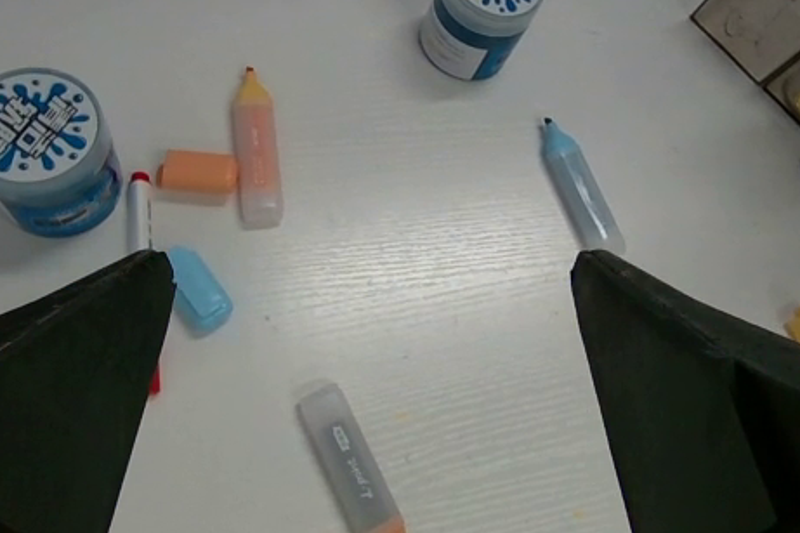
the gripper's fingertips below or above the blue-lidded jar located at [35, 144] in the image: below
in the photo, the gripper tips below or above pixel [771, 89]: below
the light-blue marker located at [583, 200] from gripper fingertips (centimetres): 31.4
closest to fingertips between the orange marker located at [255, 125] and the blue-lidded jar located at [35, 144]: blue-lidded jar
